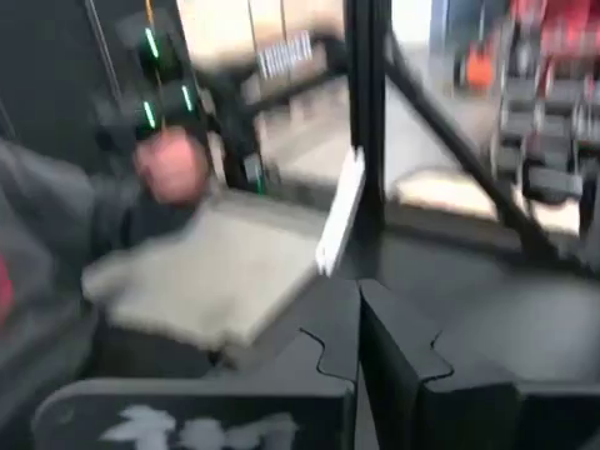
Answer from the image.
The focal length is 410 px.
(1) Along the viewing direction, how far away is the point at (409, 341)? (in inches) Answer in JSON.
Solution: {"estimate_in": 2.7}
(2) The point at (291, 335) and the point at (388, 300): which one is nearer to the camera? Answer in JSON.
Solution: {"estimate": "point at (388, 300)"}
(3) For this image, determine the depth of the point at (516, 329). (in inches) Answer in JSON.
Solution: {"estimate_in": 14.9}
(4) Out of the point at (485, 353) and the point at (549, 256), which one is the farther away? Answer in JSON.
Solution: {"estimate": "point at (549, 256)"}
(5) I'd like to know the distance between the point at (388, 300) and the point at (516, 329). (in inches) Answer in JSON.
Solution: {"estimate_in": 14.0}
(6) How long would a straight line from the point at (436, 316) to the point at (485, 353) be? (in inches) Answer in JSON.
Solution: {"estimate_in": 2.3}
